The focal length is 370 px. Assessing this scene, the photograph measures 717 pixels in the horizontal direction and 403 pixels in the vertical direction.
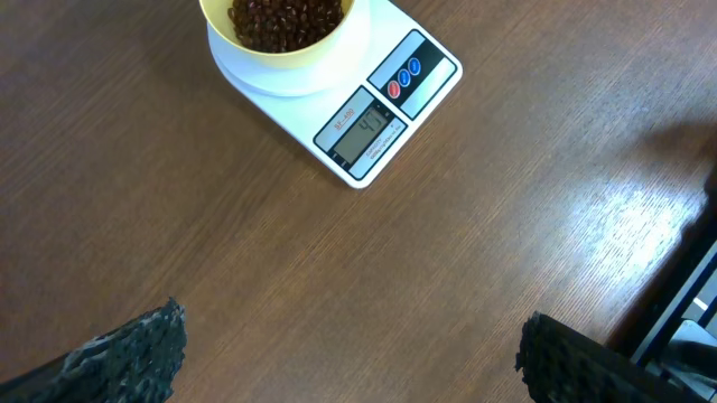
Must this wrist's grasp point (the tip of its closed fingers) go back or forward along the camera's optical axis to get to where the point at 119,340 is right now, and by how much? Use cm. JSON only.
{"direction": "back", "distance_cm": 2.2}

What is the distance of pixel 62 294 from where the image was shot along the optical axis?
316mm

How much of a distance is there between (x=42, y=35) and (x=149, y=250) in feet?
0.784

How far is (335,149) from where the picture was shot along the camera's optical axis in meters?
0.316

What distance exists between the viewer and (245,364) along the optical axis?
0.310 m

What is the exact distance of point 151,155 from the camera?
33.4 centimetres

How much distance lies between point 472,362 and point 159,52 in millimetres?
407

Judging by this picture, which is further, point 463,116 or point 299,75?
point 463,116

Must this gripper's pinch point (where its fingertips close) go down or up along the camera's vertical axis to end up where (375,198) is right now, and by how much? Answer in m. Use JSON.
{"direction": "up", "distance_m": 0.037}

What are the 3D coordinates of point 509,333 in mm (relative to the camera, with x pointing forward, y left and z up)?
(316, -131, -114)

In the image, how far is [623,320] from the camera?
0.318 meters

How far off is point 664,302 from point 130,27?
55.4cm

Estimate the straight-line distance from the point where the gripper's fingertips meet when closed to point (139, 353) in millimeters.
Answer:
49

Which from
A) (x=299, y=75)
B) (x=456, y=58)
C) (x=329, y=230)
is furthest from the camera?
(x=456, y=58)

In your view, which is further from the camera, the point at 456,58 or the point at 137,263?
the point at 456,58

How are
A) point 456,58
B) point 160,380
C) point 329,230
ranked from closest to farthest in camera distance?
point 160,380, point 329,230, point 456,58

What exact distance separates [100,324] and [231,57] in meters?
0.257

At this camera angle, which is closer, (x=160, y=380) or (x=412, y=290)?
(x=160, y=380)

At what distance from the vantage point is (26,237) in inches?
12.70

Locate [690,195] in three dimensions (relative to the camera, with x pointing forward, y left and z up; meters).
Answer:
(0.334, -0.308, 0.006)

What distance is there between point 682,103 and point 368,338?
37.2 centimetres

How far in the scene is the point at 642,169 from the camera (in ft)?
1.105

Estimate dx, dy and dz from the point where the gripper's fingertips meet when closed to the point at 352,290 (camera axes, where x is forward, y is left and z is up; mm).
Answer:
(224, 5, -44)

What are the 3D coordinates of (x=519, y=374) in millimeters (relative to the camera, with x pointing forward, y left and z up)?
(311, -139, -149)

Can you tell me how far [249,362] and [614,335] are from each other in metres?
0.320

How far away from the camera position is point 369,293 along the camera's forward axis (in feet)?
1.046

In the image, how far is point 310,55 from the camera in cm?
27.9
